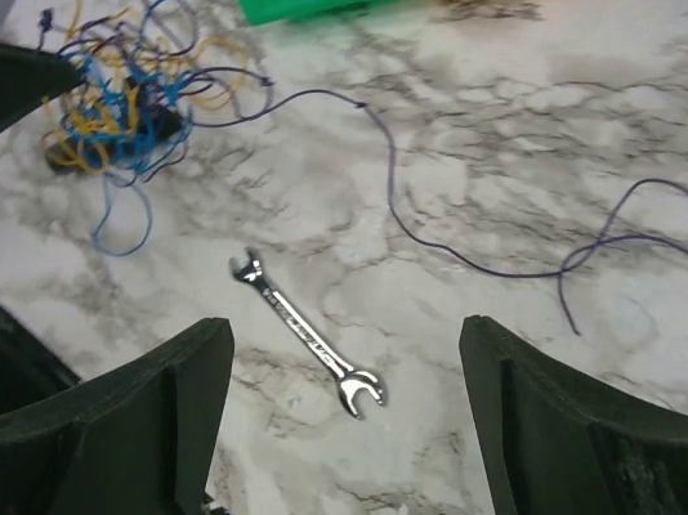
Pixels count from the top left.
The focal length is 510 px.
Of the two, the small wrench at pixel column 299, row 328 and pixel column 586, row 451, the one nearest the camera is pixel column 586, row 451.
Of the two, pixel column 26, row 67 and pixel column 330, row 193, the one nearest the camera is pixel column 26, row 67.
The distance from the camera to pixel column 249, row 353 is 13.9 in.
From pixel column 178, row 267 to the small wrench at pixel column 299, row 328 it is 4.7 in.
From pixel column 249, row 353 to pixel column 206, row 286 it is 2.5 in.
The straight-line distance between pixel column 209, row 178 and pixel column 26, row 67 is 5.8 in.
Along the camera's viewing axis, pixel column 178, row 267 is 15.5 in out.
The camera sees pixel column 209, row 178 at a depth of 15.7 in.
